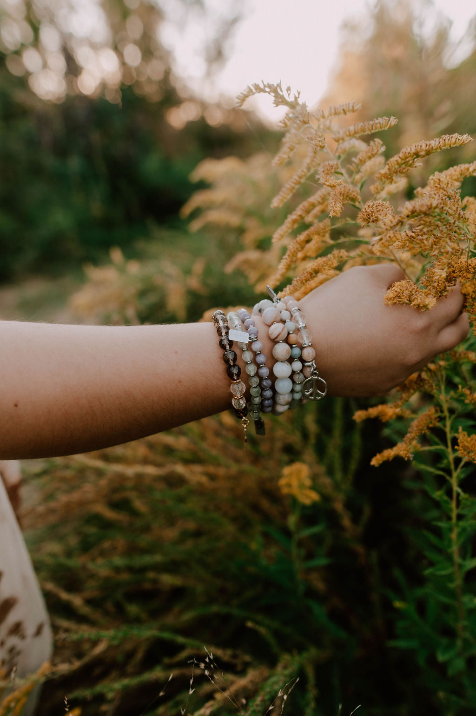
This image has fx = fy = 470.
the beaded bracelet at pixel (x=232, y=369) camera depth ... 10.2 inches
the beaded bracelet at pixel (x=232, y=369) size along longest axis ... 3.0 inches
